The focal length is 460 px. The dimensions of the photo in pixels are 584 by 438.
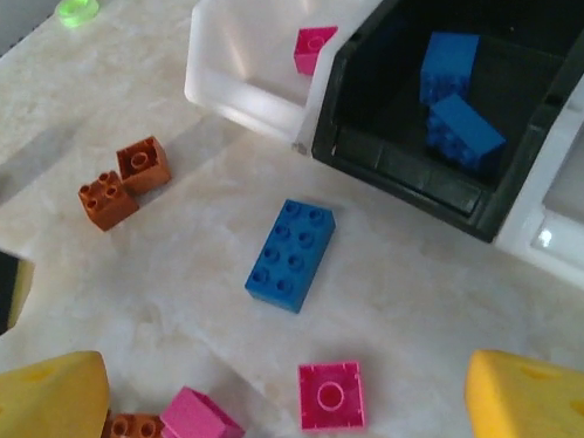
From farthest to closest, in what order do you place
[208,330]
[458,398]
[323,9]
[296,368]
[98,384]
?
[323,9], [208,330], [296,368], [458,398], [98,384]

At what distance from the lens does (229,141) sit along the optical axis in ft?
1.167

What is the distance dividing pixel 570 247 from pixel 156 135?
302 mm

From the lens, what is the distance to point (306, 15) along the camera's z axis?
40.4cm

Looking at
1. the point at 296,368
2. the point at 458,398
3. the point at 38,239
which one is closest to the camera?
the point at 458,398

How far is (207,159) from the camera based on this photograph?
35.2 cm

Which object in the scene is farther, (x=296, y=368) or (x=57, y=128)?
(x=57, y=128)

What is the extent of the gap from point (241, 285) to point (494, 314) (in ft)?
0.487

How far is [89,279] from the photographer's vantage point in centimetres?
32.1

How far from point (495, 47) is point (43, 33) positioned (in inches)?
18.04

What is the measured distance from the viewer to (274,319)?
27.9 centimetres

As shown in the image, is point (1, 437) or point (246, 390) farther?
point (246, 390)

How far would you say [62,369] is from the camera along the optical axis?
0.081 meters

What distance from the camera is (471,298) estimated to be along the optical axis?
0.261 meters

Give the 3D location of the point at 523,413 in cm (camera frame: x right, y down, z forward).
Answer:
(3.7, 3.1, 7.5)

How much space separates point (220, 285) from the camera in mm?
298

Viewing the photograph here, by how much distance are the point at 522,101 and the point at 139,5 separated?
0.390 meters

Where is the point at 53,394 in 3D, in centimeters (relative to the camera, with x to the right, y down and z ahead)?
(-3.9, 2.8, 7.5)

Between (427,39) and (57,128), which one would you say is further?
(57,128)

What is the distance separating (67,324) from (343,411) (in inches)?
7.63

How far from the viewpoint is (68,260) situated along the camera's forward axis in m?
0.333

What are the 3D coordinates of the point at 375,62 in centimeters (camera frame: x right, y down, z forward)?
(5.2, -9.8, 28.6)

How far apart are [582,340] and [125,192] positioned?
0.294 m
